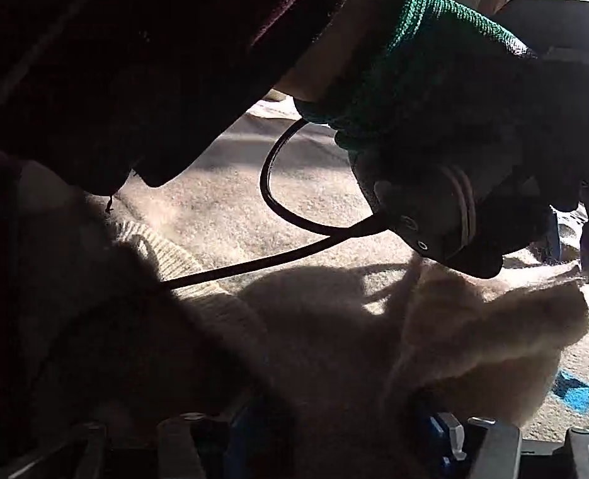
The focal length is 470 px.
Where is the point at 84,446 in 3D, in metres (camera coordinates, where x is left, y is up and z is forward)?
(0.041, -0.038, 0.078)

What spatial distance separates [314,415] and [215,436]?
5.0 centimetres

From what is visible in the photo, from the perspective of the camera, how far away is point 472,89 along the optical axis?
0.132m

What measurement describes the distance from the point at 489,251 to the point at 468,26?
0.085m

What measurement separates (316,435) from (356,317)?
81 millimetres

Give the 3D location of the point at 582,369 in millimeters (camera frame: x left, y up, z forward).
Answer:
(-172, -75, 237)

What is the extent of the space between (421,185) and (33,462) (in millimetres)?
126

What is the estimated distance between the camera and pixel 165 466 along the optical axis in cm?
7.5

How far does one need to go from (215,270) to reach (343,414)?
0.314 feet

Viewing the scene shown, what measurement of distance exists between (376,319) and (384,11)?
0.134 m

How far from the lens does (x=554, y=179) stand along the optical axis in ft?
0.516

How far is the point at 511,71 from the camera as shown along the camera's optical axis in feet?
0.437

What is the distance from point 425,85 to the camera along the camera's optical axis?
0.420 feet

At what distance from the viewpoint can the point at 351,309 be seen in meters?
0.208

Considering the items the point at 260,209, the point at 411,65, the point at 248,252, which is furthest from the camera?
the point at 260,209

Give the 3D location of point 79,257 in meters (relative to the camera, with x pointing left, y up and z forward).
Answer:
(0.094, -0.006, 0.191)

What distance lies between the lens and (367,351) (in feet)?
0.604

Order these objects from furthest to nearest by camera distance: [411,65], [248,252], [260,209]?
1. [260,209]
2. [248,252]
3. [411,65]

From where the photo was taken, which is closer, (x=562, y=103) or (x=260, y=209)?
(x=562, y=103)

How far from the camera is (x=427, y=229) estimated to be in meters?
0.146

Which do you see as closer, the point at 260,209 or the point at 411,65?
the point at 411,65

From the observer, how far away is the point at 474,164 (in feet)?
0.459
